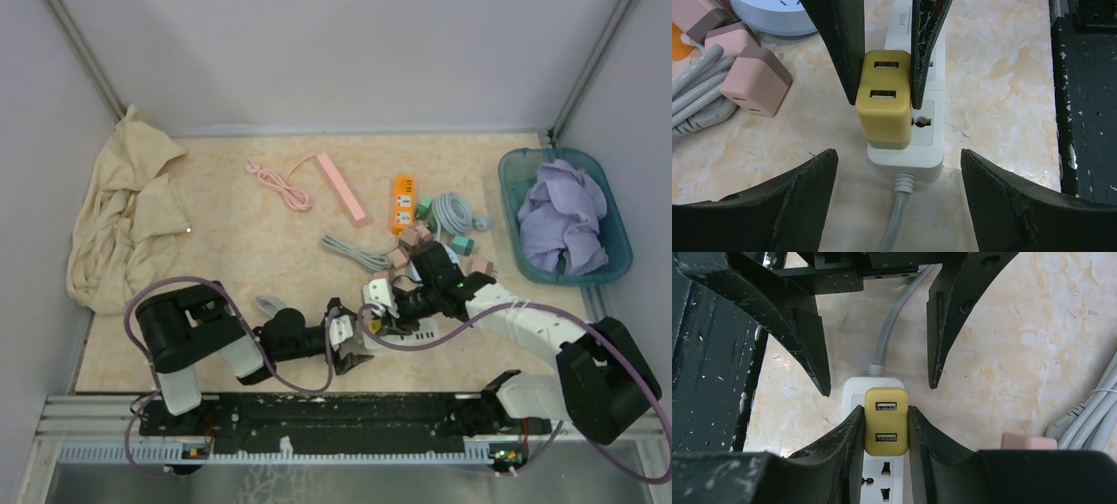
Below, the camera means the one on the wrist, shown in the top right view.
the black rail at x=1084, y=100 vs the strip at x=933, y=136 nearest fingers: the strip
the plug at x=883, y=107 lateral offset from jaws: left: 7 mm
